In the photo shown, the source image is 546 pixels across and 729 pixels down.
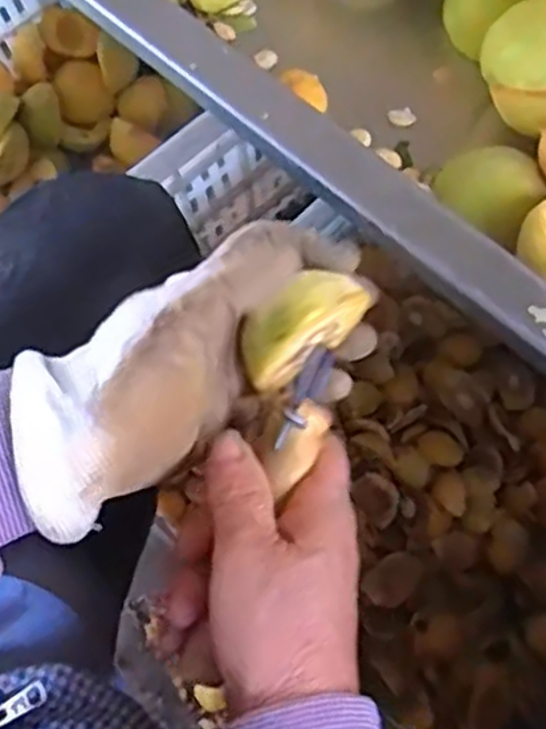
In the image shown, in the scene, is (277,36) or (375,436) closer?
(277,36)

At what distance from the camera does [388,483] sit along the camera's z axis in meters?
0.572

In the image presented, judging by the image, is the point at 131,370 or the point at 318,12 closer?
the point at 131,370

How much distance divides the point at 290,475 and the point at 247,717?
88 millimetres

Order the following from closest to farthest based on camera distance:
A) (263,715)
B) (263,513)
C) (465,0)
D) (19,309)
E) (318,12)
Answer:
(263,715) < (263,513) < (19,309) < (465,0) < (318,12)

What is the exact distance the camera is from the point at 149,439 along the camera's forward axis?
0.311 meters

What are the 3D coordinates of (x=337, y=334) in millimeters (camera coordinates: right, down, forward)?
(27, -13, 347)

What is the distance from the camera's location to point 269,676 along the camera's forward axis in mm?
275

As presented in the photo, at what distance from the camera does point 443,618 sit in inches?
22.25

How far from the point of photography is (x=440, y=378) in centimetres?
60.0

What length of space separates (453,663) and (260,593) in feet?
1.117

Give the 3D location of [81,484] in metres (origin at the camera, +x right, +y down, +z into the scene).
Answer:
(-0.071, 0.044, 0.310)

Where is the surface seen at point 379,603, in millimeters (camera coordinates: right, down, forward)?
(71, 158, 551)

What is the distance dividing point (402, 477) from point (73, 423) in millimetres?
332

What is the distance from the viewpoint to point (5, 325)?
33.4 cm

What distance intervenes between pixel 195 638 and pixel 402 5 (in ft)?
1.164

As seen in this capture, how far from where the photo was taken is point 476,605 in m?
0.570

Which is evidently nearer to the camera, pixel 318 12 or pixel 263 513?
pixel 263 513

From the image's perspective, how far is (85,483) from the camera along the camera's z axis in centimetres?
30.9

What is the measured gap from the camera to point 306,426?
324mm

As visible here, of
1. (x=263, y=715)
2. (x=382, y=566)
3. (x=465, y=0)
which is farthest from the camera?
(x=382, y=566)

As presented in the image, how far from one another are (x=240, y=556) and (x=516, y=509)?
340 mm

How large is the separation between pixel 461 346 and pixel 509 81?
0.910 feet
